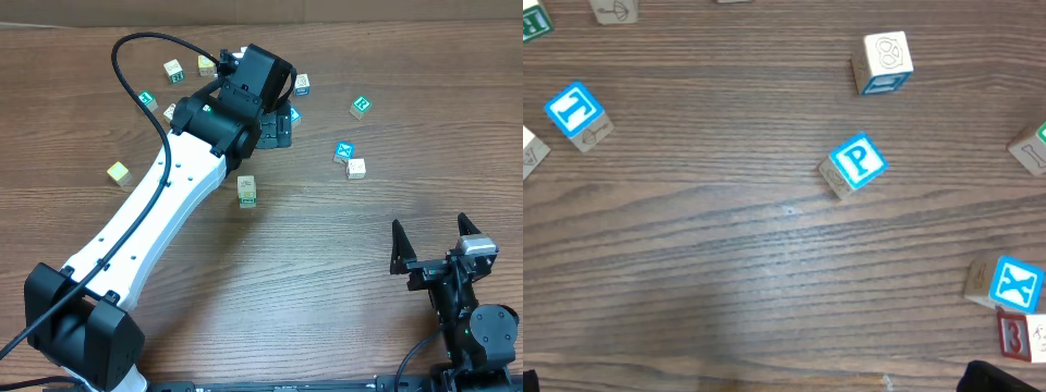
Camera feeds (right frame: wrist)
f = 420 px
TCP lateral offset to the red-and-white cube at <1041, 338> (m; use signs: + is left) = -0.197
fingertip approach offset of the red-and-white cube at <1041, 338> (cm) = 13.9
